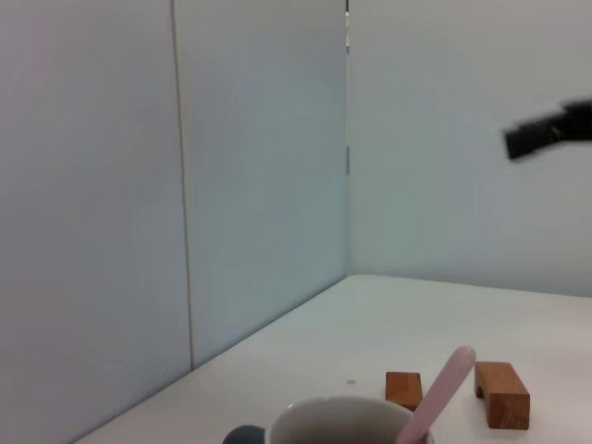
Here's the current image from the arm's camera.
I'm trying to figure out how much farther back point (454, 49) is than point (265, 406). Any idea, in m? Format: JSON
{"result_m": 0.296}

I'm trying to figure out how much farther back point (194, 284) is than point (55, 181). Any idea, in m? Format: JSON
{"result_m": 0.142}

If you measured straight from point (265, 406) to point (225, 205) with a ruler, what would you get, in m? Format: JSON
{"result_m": 0.204}

Farther one, point (225, 205) or point (439, 143)? Format: JSON
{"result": "point (439, 143)"}

